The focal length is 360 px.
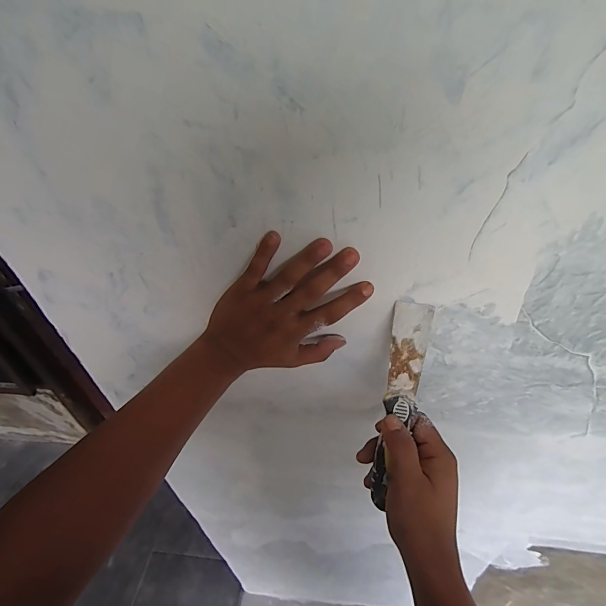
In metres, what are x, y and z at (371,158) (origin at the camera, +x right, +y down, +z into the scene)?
(0.051, -0.107, 0.271)

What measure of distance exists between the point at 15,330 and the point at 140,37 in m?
1.45

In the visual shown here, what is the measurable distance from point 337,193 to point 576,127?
16.4cm

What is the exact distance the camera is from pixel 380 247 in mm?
319

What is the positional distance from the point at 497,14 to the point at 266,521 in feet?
2.94

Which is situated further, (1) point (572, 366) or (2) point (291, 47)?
(1) point (572, 366)

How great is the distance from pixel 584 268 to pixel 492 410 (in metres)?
0.21

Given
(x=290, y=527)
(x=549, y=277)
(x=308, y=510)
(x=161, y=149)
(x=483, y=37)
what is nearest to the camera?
(x=483, y=37)

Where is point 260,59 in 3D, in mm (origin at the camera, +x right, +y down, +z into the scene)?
(-28, -160, 238)

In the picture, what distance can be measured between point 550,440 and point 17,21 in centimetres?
66.1

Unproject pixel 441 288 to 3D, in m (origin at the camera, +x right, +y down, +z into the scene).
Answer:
(0.128, -0.013, 0.336)

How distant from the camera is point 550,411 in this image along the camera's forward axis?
0.43 metres

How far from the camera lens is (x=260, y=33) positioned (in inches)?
9.04

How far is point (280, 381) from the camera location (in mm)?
461

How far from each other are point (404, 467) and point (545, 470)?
34.0 centimetres

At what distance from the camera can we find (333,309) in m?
0.34

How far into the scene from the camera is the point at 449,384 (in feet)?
1.39

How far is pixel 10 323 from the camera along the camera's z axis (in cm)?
129.4

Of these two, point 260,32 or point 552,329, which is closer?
point 260,32

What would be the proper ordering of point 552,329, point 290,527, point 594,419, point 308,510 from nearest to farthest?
point 552,329 < point 594,419 < point 308,510 < point 290,527

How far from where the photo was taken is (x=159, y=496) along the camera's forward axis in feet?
4.86

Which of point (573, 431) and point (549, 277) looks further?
point (573, 431)

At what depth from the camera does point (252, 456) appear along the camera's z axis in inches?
24.20
